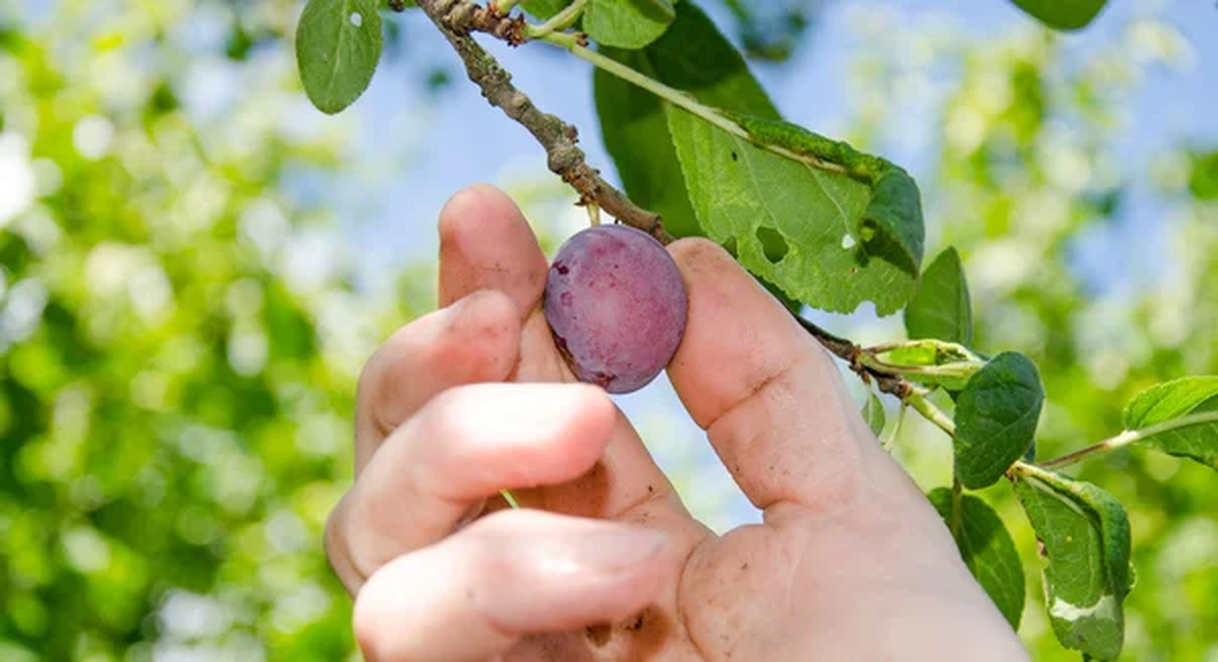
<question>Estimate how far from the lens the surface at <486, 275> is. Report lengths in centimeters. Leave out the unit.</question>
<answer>34.0</answer>
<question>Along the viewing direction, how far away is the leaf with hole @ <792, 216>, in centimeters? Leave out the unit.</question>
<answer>36.4</answer>
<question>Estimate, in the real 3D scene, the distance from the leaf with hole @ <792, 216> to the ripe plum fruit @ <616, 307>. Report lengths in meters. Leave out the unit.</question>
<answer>0.045</answer>
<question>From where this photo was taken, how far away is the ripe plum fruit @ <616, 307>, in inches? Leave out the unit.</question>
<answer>13.5</answer>
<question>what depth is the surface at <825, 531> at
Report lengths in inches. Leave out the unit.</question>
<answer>12.9</answer>
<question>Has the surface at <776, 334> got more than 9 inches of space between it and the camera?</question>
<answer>yes</answer>
